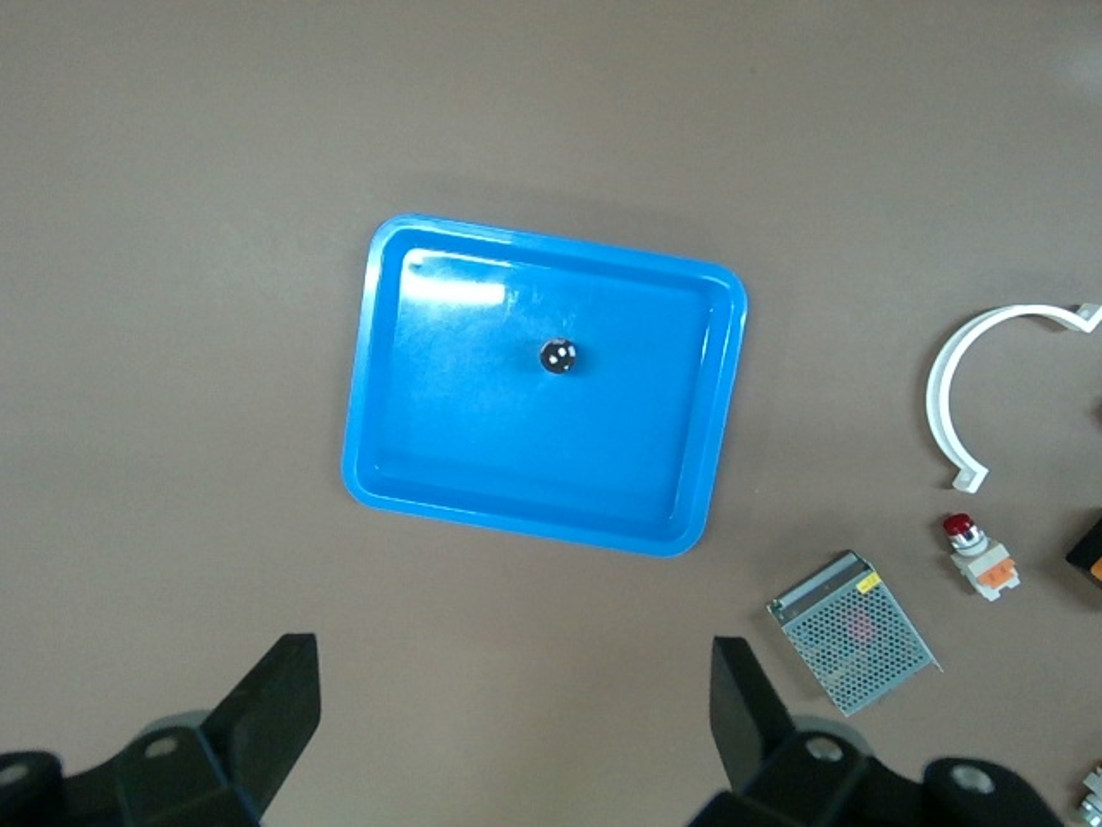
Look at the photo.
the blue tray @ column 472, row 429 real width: 335 millimeters
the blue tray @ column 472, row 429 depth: 626 millimeters
